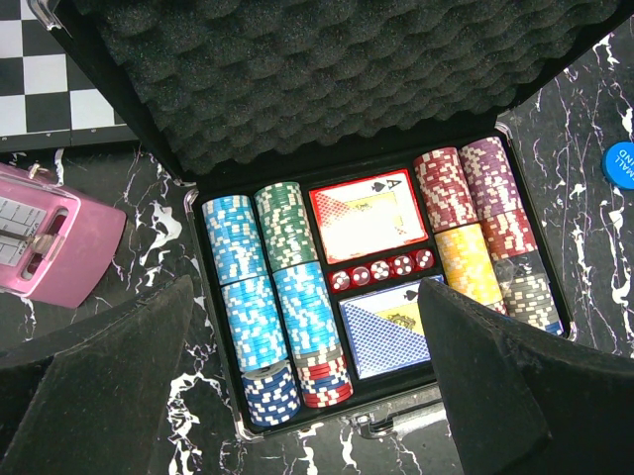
### How far forward is the blue disc @ x=619, y=155, measured from the fingertips along where the gripper points in centimetres? Leave out the unit.
23.8

### whats the distance to the case @ x=392, y=401 from the gripper fingers
(Unit: centimetres) Leave out the unit.
20.6

### Can you see if the blue disc @ x=619, y=155 is left of the fingertips?
Nope.

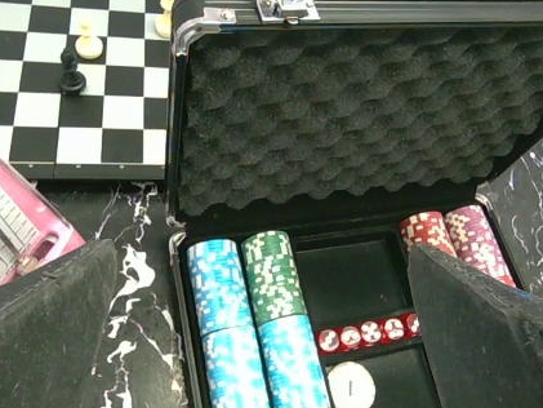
### How far forward is the briefcase, measured from the fingertips along where the gripper points in centimetres? Leave out the unit.
16.6

### Can you see if the briefcase is left of the fingertips?
Nope.

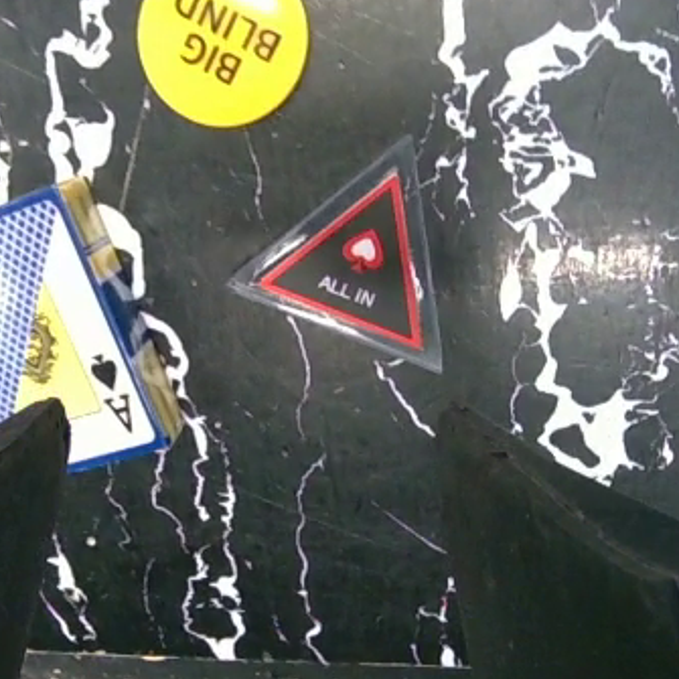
### How far forward is the yellow big blind button, measured from the fingertips along where the gripper points in centimetres? Leave out the unit.
13.0

### Can you see if the all-in triangle @ x=349, y=268 is left of the fingertips?
Nope.

